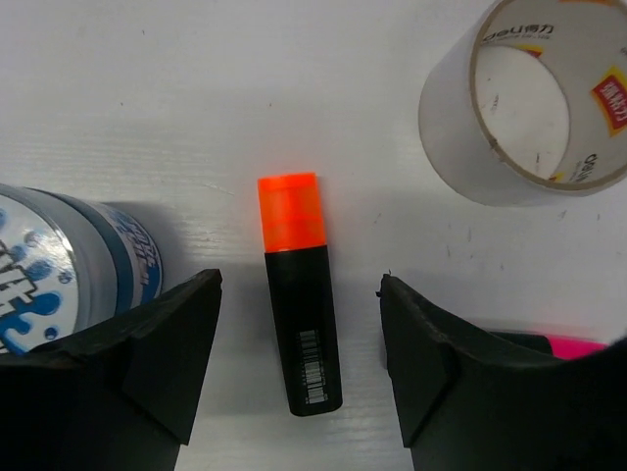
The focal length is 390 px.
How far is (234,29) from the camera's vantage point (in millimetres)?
177

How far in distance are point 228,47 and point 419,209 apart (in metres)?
0.117

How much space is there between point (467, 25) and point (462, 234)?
0.341ft

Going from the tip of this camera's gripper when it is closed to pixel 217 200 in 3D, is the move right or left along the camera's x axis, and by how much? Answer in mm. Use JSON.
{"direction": "left", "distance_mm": 38}

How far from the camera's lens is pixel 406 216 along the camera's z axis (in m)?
0.183

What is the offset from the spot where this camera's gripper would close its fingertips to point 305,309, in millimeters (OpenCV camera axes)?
(3, 13, 14)

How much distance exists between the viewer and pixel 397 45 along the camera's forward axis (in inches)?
7.28

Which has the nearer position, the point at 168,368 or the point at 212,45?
the point at 168,368

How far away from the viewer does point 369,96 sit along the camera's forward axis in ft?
0.600

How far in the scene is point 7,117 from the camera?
16.5cm

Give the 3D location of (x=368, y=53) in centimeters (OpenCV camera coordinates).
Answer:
(2.6, -8.9, 18.3)

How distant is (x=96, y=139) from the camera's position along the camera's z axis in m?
0.169

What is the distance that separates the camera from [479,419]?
2.39 inches

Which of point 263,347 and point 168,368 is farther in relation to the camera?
point 263,347

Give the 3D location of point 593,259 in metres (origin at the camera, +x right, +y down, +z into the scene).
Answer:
(0.142, 0.010, 0.194)

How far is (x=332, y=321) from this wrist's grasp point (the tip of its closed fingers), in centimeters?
3.1

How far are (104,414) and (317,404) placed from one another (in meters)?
0.112

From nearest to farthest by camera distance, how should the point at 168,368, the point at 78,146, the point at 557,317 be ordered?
the point at 168,368 → the point at 78,146 → the point at 557,317

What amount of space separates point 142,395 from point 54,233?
0.050m

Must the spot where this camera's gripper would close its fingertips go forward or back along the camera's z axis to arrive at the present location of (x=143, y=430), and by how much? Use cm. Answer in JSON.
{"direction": "back", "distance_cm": 6.4}

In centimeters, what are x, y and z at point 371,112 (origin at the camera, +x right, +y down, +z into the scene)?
(2.8, -6.0, 18.3)

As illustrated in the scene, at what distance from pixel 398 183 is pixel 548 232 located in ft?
0.265

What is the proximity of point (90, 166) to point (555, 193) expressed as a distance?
0.632ft

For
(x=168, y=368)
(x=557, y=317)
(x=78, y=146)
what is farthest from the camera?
(x=557, y=317)

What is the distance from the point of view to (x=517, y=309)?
0.188m

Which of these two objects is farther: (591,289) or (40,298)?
(591,289)

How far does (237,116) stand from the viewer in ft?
0.577
